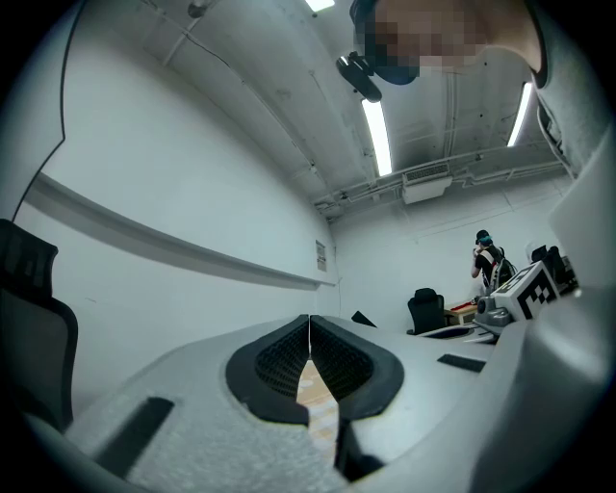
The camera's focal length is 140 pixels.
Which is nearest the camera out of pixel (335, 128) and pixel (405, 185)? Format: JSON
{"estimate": "pixel (335, 128)"}
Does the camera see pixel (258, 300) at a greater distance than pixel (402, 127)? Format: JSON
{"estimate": false}
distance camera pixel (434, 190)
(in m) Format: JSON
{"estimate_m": 2.08}
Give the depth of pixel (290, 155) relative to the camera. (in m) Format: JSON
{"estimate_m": 1.88}
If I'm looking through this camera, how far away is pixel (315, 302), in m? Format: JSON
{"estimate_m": 2.19}
